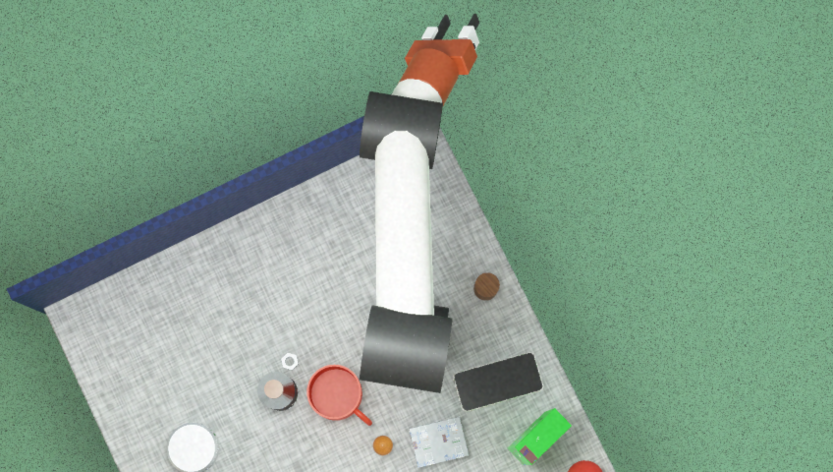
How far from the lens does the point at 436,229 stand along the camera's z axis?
265.0 centimetres

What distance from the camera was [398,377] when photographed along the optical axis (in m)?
1.973

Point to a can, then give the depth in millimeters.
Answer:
(193, 447), 2558 millimeters

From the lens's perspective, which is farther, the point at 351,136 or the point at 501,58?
the point at 501,58

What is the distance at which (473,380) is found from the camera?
8.546 feet

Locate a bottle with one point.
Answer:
(277, 391)

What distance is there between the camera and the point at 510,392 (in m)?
2.602

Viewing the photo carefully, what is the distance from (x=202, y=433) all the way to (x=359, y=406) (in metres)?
0.265

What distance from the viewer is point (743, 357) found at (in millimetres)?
3252

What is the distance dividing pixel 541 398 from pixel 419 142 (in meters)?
0.632

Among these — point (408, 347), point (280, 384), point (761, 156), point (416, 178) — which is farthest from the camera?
point (761, 156)

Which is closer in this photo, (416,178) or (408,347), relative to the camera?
(408,347)

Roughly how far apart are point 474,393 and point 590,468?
23.1 centimetres

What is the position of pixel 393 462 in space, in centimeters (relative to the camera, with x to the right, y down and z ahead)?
(-3.9, 38.2, 259.2)

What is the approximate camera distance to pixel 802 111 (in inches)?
131.16

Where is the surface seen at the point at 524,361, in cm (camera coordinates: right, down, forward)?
(18.3, 21.3, 261.0)

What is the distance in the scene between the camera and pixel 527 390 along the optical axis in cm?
260.3

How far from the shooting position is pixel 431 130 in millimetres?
2175

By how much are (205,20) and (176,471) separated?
3.794 feet
